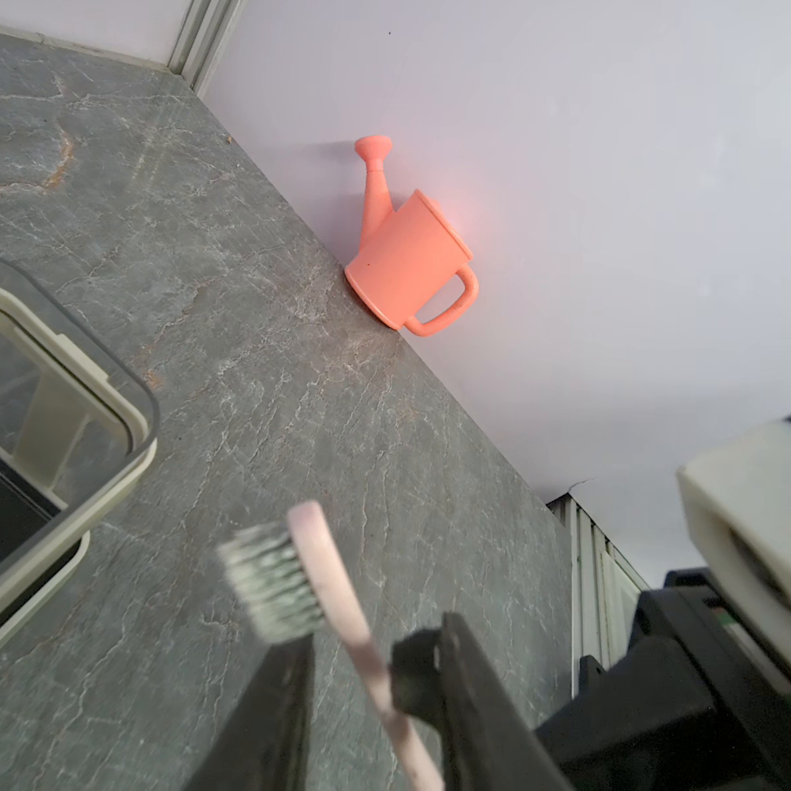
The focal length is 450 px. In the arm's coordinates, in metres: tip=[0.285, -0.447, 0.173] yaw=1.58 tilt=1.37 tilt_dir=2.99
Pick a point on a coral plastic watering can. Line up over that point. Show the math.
Coral plastic watering can: pixel (414, 251)
Spot straight below the gripper: (130, 769)
Offset right in the image ≈ 0.112 m
Offset up in the image ≈ 0.410 m
Image right, in the arm's axes = (cos(yaw), sin(yaw)) = (cos(1.58), sin(1.58)) = (-0.009, 1.000)
Image up, in the arm's axes = (-sin(yaw), cos(yaw)) = (-1.000, -0.009)
Move = offset right × image right + offset up × image up = 0.112 × (-0.009, 1.000) + 0.410 × (-1.000, -0.009) = (-0.411, 0.108) m
New position = tip + move = (0.285, -0.447) + (-0.411, 0.108) = (-0.126, -0.339) m
Distance to move = √((-0.411)² + 0.108²) = 0.425 m
Lined up to begin with (within 0.02 m)? 0.425 ≥ 0.02, so no
